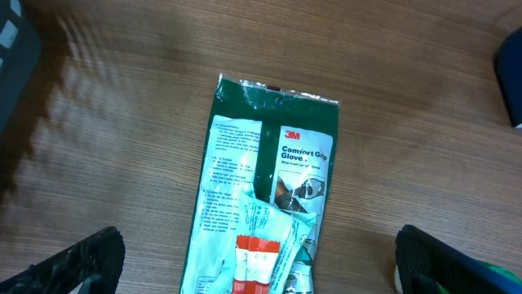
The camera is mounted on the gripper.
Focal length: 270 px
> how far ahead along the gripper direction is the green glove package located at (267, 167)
16.0 cm.
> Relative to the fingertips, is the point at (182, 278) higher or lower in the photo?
Lower.
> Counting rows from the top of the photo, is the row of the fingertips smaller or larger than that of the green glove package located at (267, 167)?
Larger.
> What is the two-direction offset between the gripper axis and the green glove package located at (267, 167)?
Right by 0.5 cm, down by 6.3 cm.
